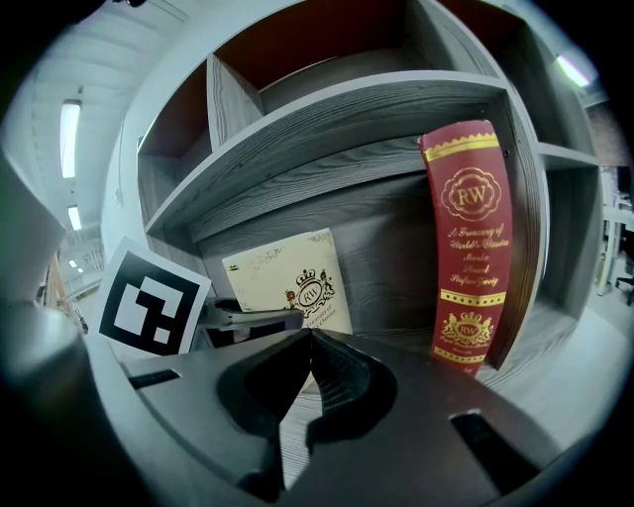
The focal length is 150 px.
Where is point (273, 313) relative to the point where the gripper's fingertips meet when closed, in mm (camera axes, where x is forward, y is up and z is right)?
(42, -11, -39)

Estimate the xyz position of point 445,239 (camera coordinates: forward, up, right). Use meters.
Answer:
(0.078, 0.009, 0.081)

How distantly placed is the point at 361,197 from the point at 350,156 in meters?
0.06

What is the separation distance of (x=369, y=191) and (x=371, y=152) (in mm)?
58

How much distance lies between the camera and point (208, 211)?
0.29 meters

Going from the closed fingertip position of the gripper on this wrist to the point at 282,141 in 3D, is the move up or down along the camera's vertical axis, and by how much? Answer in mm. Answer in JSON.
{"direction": "up", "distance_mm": 170}

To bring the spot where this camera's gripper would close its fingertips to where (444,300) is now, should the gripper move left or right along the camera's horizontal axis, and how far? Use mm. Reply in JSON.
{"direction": "right", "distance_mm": 99}

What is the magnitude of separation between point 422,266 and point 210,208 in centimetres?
41.9

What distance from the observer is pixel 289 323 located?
0.15m

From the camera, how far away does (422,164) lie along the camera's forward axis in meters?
0.17

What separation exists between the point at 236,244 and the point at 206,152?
24.0cm

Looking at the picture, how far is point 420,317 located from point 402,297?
0.195 feet

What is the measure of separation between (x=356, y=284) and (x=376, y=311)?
0.225ft

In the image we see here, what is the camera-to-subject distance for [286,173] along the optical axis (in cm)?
22.0

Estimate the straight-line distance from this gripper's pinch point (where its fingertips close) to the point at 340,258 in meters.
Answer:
0.16

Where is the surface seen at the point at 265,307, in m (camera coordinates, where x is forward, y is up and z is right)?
(0.160, -0.062, -0.058)

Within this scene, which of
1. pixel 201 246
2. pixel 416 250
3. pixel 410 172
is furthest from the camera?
pixel 201 246

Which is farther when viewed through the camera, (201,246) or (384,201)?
(201,246)

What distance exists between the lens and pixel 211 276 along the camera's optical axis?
0.36 m

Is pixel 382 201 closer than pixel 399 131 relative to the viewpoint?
No

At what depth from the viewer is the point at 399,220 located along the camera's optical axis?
8.31 inches

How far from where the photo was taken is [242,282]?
152 mm

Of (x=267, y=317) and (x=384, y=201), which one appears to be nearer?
(x=267, y=317)

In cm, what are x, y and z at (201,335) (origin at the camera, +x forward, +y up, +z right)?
(7.9, -5.6, -7.8)

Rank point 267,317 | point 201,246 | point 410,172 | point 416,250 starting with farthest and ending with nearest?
point 201,246
point 416,250
point 410,172
point 267,317

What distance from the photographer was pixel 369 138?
0.16 meters

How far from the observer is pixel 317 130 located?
0.417ft
